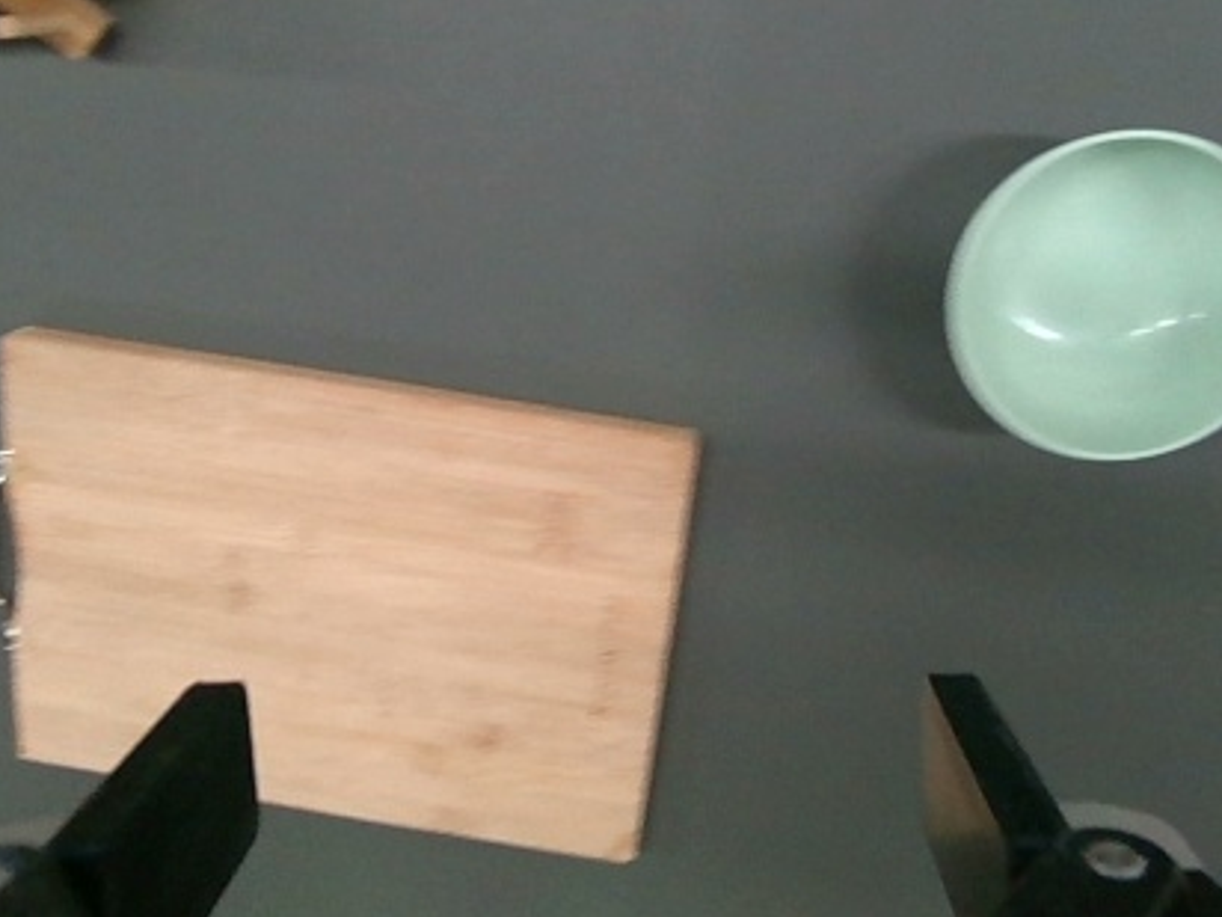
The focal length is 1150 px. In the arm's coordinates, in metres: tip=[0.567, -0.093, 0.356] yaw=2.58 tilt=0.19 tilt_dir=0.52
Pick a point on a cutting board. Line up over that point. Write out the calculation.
Cutting board: at (434, 574)
Spot straight below the gripper: (712, 255)
Error right in the image: about -0.134 m
Error up in the image: about -0.154 m
Image right, in the arm's axes = (cos(yaw), sin(yaw)) = (cos(2.58), sin(2.58)) = (-0.846, 0.533)
Image up, in the arm's axes = (-sin(yaw), cos(yaw)) = (-0.533, -0.846)
Move = error right * image right + error up * image up = -0.134 * (-0.846, 0.533) + (-0.154) * (-0.533, -0.846) = (0.195, 0.059) m
Target = tip + move = (0.567, -0.093) + (0.195, 0.059) = (0.762, -0.034) m
Length of the move = sqrt(0.195^2 + 0.059^2) = 0.204 m
Already lined up (within 0.02 m)? 0.204 >= 0.02, so no
